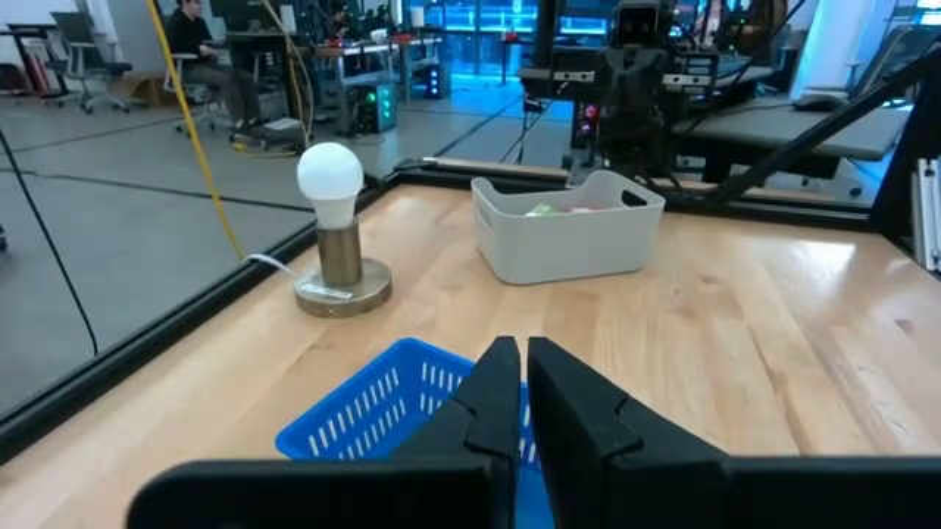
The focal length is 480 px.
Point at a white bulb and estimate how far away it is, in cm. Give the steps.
Position in the image: (328, 166)
Edges: (330, 143), (330, 228)
Span in pixels = 228 - 143 = 85 px
Physical span ≈ 8.4 cm
Distance = focal length · physical span / span in pixels = 480 · 8.4 / 85 = 47.4 cm
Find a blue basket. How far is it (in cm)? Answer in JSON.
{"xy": [384, 403], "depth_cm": 33.4}
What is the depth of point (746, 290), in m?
0.56
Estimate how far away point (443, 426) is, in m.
0.07
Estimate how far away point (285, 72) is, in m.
4.05
